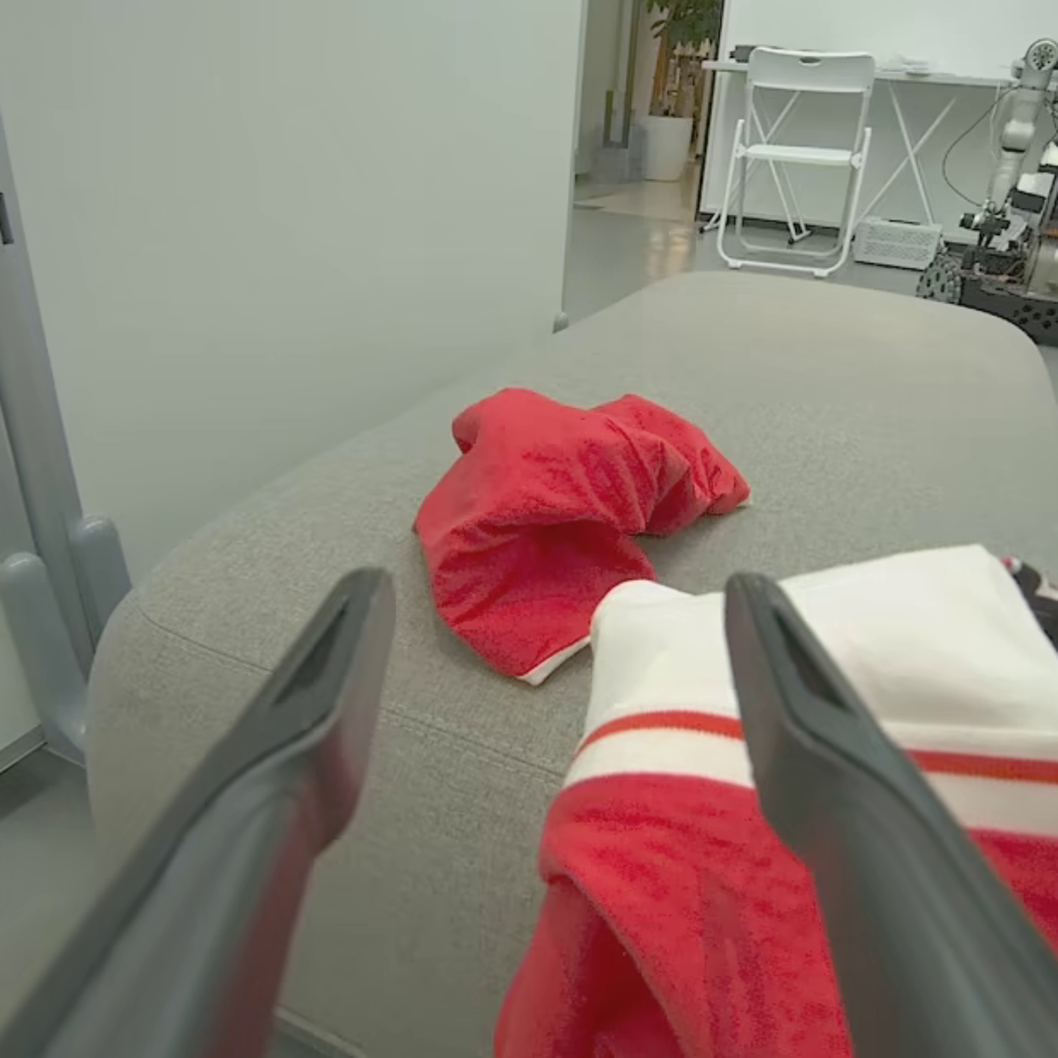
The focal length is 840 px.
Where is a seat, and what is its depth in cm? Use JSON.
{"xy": [794, 74], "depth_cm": 286.8}
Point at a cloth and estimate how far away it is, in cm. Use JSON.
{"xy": [574, 480], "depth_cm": 35.8}
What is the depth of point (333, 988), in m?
0.413
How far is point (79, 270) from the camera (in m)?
0.616
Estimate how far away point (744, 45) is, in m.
3.068
